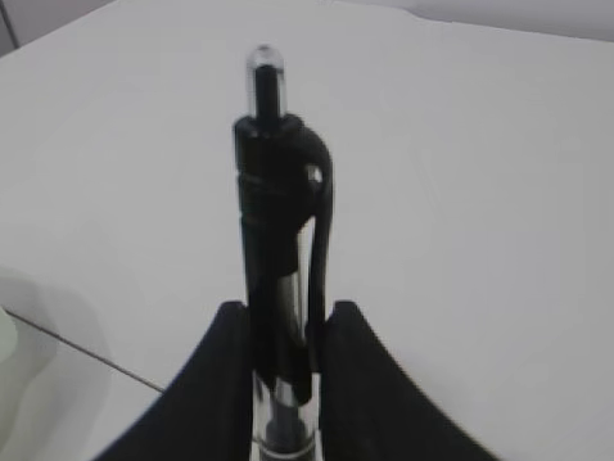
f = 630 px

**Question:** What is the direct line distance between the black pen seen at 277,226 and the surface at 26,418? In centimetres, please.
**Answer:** 33.6

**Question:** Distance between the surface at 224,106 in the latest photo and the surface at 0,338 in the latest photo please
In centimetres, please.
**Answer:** 35.3

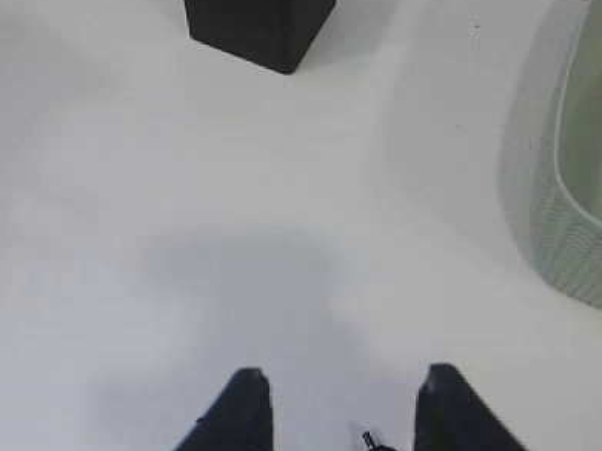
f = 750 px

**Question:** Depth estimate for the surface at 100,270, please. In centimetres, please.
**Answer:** 41.1

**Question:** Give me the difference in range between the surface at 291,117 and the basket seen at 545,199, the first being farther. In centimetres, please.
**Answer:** 10.7

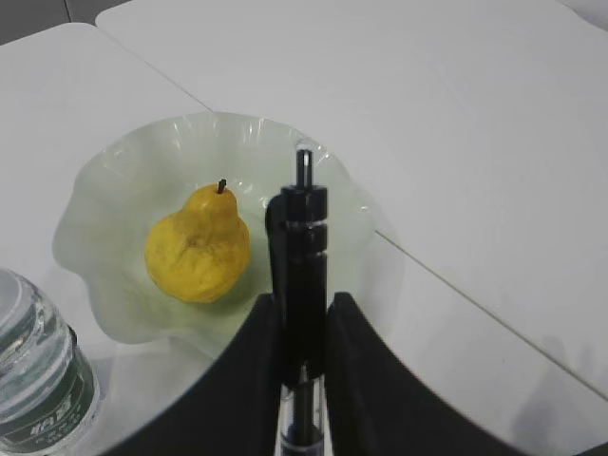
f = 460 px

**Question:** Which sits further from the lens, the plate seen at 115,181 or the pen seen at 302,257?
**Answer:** plate

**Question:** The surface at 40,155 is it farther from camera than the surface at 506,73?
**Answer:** no

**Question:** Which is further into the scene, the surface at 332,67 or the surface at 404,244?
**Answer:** surface at 332,67

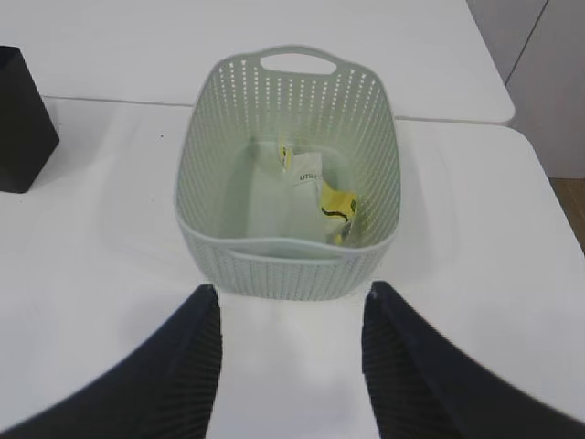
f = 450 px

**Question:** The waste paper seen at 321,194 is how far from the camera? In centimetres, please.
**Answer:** 39.1

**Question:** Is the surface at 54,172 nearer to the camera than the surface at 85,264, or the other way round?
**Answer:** surface at 85,264

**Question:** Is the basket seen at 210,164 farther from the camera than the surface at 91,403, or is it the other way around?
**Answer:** basket seen at 210,164

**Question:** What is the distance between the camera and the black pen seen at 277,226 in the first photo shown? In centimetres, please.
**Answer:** 10.2

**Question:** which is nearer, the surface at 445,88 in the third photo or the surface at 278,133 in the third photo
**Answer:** surface at 278,133 in the third photo

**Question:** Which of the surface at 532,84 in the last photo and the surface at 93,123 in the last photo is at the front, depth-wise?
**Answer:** surface at 93,123 in the last photo

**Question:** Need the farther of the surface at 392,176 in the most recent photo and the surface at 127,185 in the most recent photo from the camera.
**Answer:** surface at 127,185 in the most recent photo

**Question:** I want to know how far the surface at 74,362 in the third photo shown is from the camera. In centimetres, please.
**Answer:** 24.1

